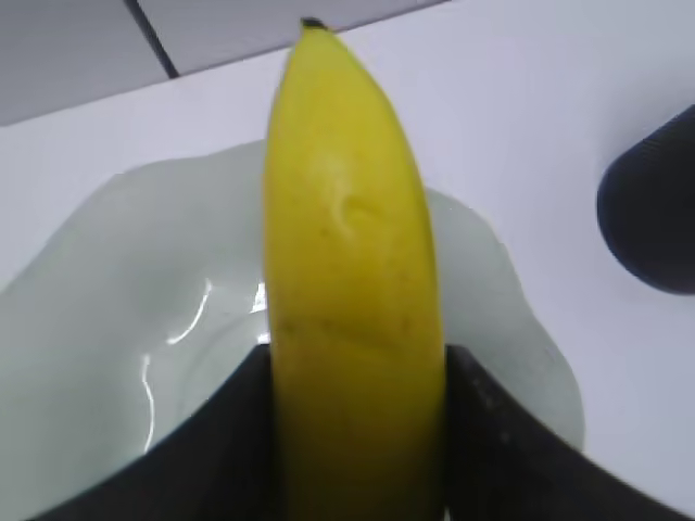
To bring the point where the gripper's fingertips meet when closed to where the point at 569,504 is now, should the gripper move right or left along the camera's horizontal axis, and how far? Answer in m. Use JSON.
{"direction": "right", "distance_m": 0.023}

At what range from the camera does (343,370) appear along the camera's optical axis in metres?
0.086

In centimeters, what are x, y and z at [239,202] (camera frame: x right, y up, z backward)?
(-4.4, 1.5, -21.4)

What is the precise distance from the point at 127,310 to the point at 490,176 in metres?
0.182

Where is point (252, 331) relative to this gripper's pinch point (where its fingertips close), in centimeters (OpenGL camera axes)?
(-4.7, -0.7, -13.0)

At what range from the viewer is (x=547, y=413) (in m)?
0.247

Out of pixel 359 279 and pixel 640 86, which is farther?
pixel 640 86

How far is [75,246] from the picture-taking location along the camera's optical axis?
20.7cm

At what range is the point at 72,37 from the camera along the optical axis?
21.7cm

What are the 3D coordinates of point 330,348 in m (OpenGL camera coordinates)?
(-0.003, -0.018, -0.086)

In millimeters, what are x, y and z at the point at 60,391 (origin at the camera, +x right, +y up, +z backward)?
(-112, -59, -210)

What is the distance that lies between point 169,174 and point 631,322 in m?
0.221

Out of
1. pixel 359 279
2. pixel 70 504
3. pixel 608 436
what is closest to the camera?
pixel 70 504

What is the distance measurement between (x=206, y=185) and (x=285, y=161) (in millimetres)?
127

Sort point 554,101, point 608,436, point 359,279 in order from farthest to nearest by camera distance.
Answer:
point 554,101 → point 608,436 → point 359,279

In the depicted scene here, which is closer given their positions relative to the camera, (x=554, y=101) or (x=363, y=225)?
(x=363, y=225)

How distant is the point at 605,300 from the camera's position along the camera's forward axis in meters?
0.259

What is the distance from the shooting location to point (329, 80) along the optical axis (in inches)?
3.82

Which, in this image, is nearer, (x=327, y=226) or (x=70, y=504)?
(x=70, y=504)

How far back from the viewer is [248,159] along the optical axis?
0.218 metres

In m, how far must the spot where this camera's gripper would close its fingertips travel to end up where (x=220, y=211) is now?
0.118

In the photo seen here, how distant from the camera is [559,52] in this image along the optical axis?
0.290 metres

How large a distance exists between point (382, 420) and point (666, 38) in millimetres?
300

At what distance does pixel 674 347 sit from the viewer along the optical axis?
0.255 m

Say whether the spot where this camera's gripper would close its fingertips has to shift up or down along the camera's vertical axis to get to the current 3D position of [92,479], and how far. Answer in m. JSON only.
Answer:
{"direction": "down", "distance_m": 0.061}

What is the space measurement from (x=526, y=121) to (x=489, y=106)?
0.067 feet

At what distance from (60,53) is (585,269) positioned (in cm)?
25.6
